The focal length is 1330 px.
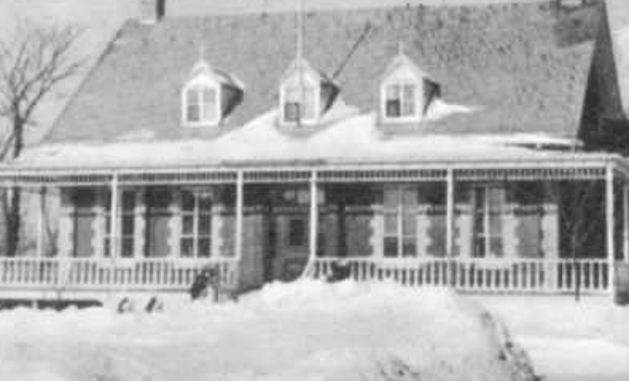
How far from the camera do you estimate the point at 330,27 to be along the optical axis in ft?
124

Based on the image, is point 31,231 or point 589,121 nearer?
point 589,121

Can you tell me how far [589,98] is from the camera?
34.6 meters

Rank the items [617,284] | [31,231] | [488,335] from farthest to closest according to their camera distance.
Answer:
[31,231] > [617,284] > [488,335]

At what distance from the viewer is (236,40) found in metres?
38.6

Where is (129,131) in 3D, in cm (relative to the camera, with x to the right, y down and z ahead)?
(-500, -160, 3638)

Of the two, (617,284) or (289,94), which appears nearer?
(617,284)

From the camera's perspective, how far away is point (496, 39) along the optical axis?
3558cm

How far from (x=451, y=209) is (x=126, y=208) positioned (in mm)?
10062

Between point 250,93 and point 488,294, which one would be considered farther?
point 250,93

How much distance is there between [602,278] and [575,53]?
8.10m

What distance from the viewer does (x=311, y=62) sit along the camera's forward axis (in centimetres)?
3682

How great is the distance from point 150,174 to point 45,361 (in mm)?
21090

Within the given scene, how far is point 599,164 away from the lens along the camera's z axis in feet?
92.3

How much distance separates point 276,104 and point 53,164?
6.32 metres

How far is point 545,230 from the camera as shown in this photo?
31.4 meters

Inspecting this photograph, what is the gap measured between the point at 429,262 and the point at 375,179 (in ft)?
7.54

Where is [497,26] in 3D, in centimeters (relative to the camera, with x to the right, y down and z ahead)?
(498, -447, 3598)

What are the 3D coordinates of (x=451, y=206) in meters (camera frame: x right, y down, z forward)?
(3.03, 0.35, 29.37)

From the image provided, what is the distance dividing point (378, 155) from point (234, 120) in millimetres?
6764

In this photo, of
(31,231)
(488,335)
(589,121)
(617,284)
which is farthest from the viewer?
(31,231)

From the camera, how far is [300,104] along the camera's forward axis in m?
34.6

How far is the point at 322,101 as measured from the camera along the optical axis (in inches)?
1372
